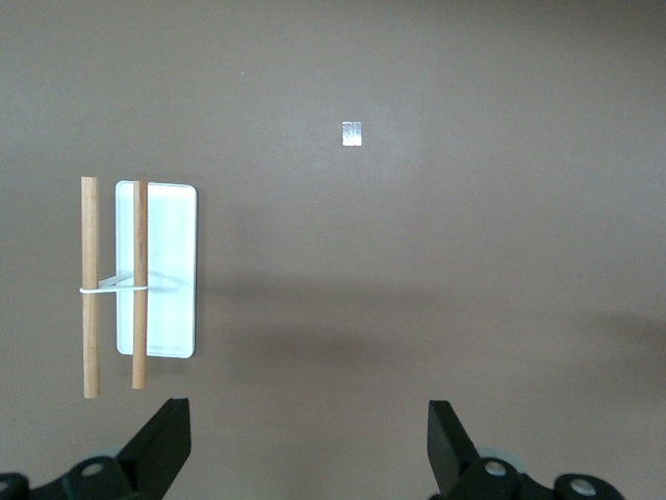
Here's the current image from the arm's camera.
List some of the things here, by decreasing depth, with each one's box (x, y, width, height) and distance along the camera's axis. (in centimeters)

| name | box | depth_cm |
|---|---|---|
| white plastic tray | [116, 181, 81, 177] | 54.0 |
| small silver square | [342, 122, 20, 24] | 53.8 |
| wooden stick | [132, 181, 16, 208] | 43.7 |
| wooden stick | [81, 177, 19, 222] | 41.0 |

